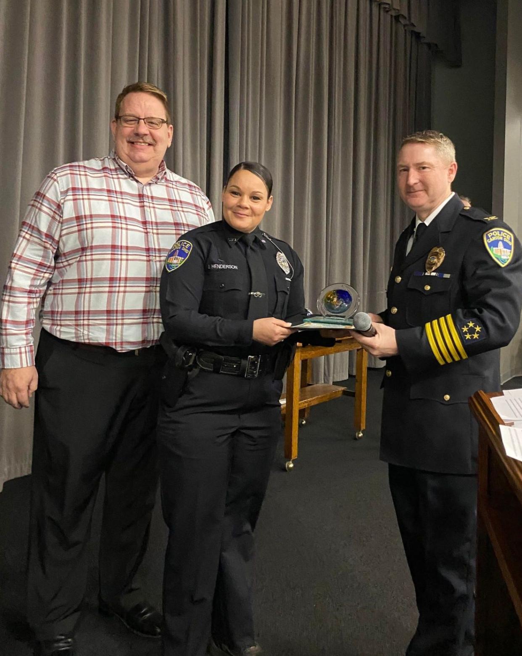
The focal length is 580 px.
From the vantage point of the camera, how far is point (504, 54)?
224 inches

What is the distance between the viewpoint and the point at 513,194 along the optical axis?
6000 mm

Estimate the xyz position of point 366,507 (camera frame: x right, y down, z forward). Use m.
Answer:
(0.50, 0.86, 2.79)

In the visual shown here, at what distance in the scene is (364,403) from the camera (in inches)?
154

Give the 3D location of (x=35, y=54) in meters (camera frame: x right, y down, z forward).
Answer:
(-1.18, -1.43, 3.06)

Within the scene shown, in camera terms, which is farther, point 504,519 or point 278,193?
point 278,193

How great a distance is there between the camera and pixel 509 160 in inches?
231

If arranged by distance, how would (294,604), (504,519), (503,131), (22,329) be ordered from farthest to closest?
(503,131), (294,604), (22,329), (504,519)

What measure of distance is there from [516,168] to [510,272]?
5.30m

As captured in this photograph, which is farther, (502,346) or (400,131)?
(400,131)

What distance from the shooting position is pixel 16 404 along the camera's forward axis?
166 cm

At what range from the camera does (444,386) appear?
4.81ft

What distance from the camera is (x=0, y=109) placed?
2.94 m

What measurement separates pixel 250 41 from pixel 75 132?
1734 mm

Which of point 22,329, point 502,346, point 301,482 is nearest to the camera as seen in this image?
point 502,346

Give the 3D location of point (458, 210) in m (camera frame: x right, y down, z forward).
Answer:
(0.51, -0.30, 1.50)

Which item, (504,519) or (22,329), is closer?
(504,519)

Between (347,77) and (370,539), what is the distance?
14.4 ft

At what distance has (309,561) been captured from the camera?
2.25 meters

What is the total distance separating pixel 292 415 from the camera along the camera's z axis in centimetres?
327

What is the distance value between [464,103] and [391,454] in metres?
6.24

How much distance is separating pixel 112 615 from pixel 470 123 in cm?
648

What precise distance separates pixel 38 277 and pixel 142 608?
1052 mm
